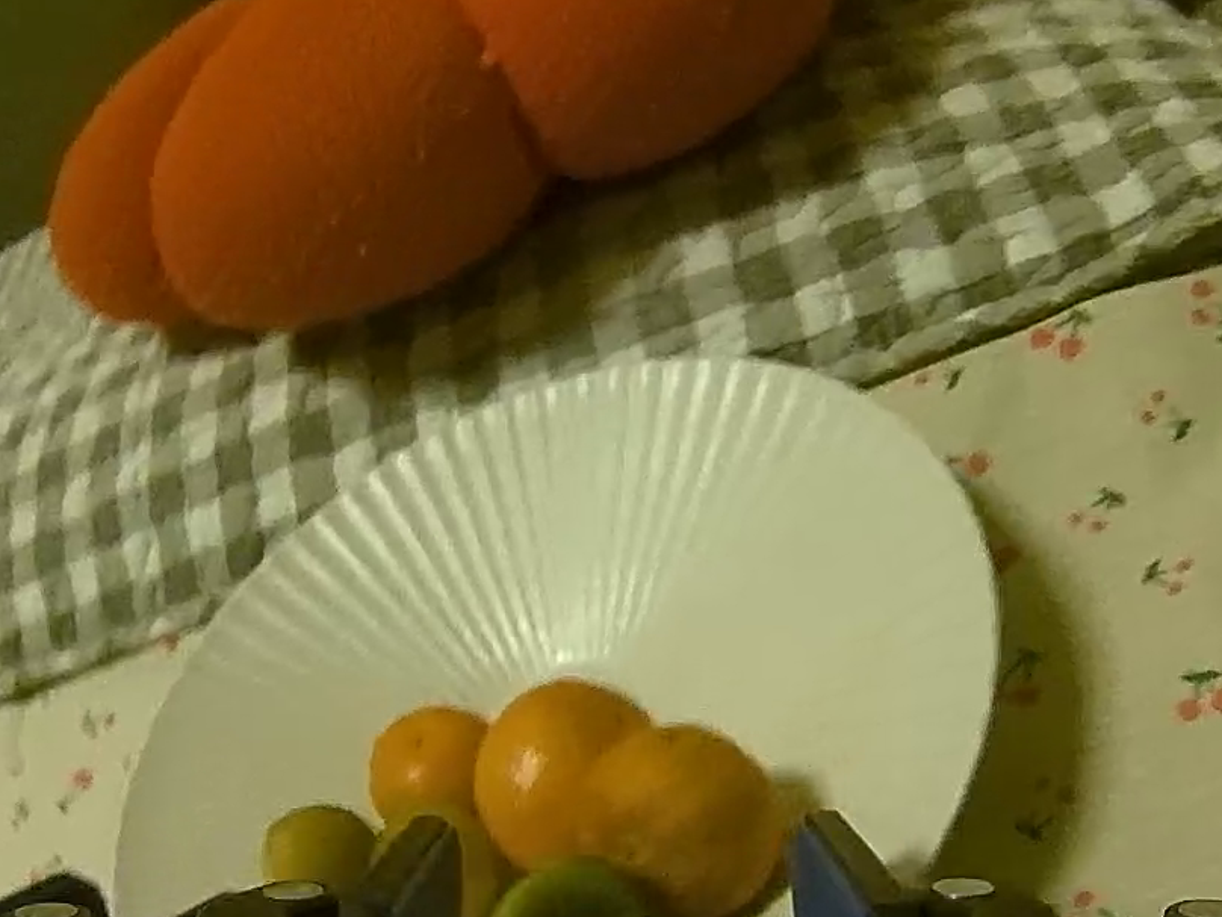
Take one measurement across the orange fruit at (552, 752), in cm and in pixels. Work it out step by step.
Real span ≈ 3.8 cm
Endpoints: (501, 848), (590, 684)
Span in pixels = √((590 − 501)² + (848 − 684)²) = 187 px
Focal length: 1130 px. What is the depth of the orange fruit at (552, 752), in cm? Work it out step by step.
Depth = focal length × real span / span in pixels = 1130 × 3.8 / 187 = 23.0 cm
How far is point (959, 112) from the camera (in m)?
0.327
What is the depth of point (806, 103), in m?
0.354
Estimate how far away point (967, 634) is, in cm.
20.1
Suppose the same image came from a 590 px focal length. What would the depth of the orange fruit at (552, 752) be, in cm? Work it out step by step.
Depth = focal length × real span / span in pixels = 590 × 3.8 / 187 = 12.0 cm
